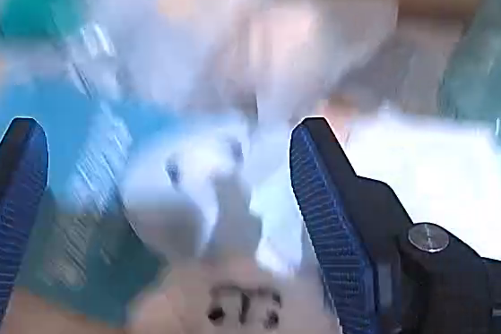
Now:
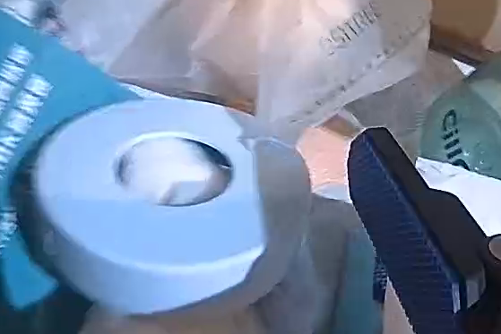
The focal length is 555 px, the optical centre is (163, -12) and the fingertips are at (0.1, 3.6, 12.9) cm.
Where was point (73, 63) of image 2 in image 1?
[143, 109]
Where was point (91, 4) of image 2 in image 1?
[155, 66]
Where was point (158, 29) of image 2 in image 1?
[207, 73]
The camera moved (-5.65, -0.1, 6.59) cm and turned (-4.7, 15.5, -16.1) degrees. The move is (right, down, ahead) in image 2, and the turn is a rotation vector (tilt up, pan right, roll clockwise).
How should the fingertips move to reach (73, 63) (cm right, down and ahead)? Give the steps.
Match in image 1: (143, 109)
Lens distortion: small
With the camera's turn undone = (143, 109) rotated by (4.7, -15.5, 16.1) degrees = (-38, 35)
Disparity in x = -38 - 73 = -111 px
Pixels from centre = -38 - 163 = -201 px
Depth = (focal length × move right - pixels from centre × move ahead) / disparity = (555 × (-5.65) - (-201) × 6.59) / (-111) = (-3135.75 - (-1324.59)) / (-111) = -1811.16 / (-111) = 16.3 cm
Right of the camera = (x - centre x) × depth / focal length = (73 - 163) × 16.3 / 555 = -2.6 cm
Down from the camera = (y - centre y) × depth / focal length = (63 - (-12)) × 16.3 / 555 = 2.2 cm
Offset = (right, down, depth) - fingertips = (-2.6, 2.2, 16.3) - (0.1, 3.6, 12.9) = (-2.7, -1.4, 3.4) cm
If I closed now, would that point be between the fingertips? no
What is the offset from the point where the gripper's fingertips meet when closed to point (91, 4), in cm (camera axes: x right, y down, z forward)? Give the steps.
Match in image 1: (155, 66)
Lens distortion: small
With the camera's turn undone = (155, 66) rotated by (4.7, -15.5, 16.1) degrees = (-13, -4)
Disparity in x = -13 - 91 = -104 px
Pixels from centre = -13 - 163 = -176 px
Depth = (focal length × move right - pixels from centre × move ahead) / disparity = (555 × (-5.65) - (-176) × 6.59) / (-104) = (-3135.75 - (-1159.84)) / (-104) = -1975.91 / (-104) = 19.0 cm
Right of the camera = (x - centre x) × depth / focal length = (91 - 163) × 19.0 / 555 = -2.5 cm
Down from the camera = (y - centre y) × depth / focal length = (4 - (-12)) × 19.0 / 555 = 0.5 cm
Offset = (right, down, depth) - fingertips = (-2.5, 0.5, 19.0) - (0.1, 3.6, 12.9) = (-2.6, -3.1, 6.1) cm
If I closed now, would that point be between the fingertips? no
